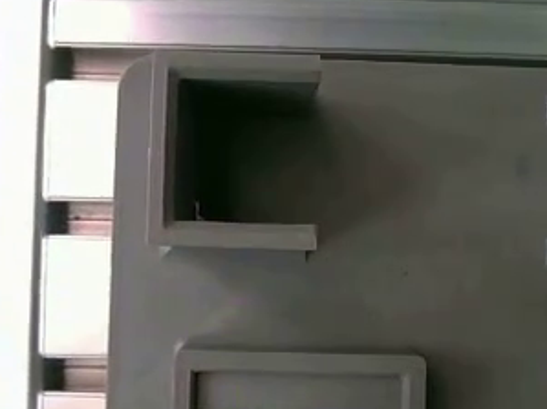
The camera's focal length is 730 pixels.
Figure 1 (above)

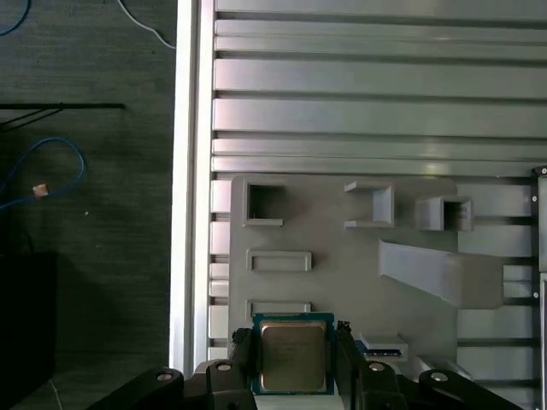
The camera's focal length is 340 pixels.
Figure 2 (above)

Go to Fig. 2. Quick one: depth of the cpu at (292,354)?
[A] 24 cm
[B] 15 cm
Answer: B
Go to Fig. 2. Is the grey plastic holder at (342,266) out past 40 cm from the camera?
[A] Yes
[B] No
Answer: B
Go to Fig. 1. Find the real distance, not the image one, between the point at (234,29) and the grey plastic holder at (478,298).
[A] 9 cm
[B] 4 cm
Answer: A
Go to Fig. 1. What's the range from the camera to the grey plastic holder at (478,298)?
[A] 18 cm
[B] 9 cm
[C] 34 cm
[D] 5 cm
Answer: A
